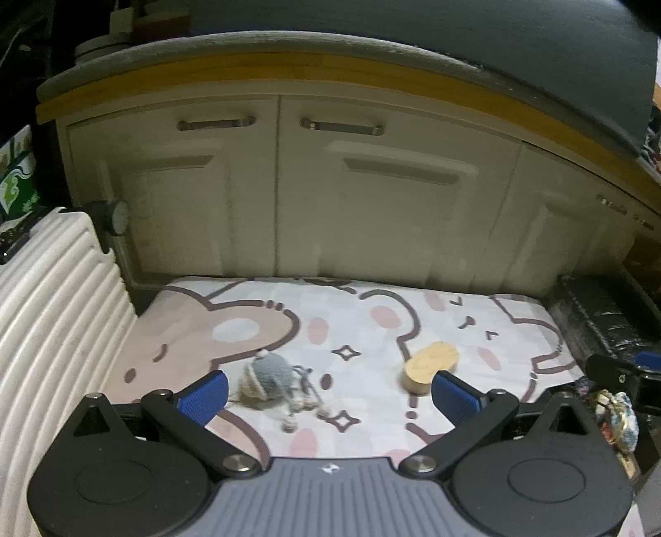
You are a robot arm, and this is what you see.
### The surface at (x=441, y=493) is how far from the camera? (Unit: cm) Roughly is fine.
5cm.

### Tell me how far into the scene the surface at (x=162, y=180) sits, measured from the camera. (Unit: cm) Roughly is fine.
37cm.

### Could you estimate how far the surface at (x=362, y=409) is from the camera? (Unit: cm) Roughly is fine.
33cm.

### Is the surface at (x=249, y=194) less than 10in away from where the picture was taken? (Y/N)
N.

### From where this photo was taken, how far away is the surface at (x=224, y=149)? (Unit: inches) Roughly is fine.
14in.

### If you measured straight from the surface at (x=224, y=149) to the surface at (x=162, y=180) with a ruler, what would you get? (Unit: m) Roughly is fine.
0.11m.

